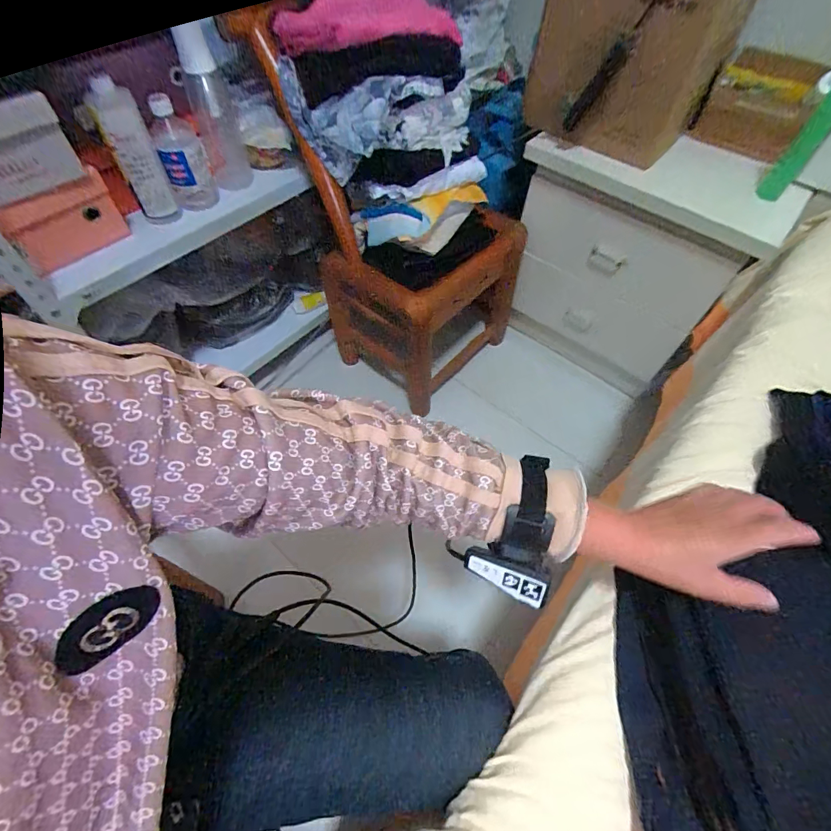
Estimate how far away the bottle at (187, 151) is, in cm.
69.1
